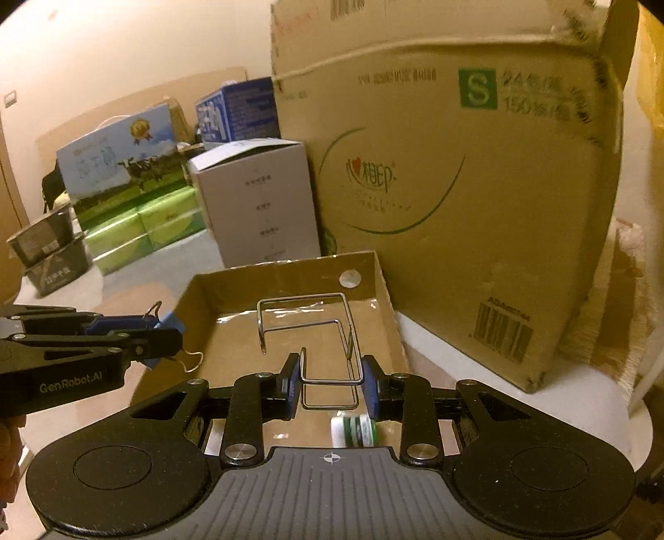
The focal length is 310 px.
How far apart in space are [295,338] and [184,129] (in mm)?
1538

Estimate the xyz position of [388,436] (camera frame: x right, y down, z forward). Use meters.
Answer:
(0.046, 0.116, 0.220)

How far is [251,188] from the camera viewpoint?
33.6 centimetres

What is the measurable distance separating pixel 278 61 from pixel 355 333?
13.99 inches

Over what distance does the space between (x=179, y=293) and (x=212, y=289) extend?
0.411 ft

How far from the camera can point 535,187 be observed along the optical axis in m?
0.157

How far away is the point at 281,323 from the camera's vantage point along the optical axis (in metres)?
0.348

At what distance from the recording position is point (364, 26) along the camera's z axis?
7.68 inches

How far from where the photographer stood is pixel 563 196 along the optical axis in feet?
0.467

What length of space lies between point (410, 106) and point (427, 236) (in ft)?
0.366

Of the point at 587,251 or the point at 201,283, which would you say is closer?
the point at 587,251

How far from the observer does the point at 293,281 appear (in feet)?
1.140

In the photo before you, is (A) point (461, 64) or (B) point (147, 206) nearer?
(A) point (461, 64)

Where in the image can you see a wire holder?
(332, 381)

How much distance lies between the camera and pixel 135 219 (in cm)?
52.5

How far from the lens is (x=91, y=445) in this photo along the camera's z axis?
0.046m

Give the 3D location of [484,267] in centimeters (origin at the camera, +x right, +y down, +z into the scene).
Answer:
(11.9, -1.6, 22.0)

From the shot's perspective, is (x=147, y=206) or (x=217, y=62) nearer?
(x=147, y=206)
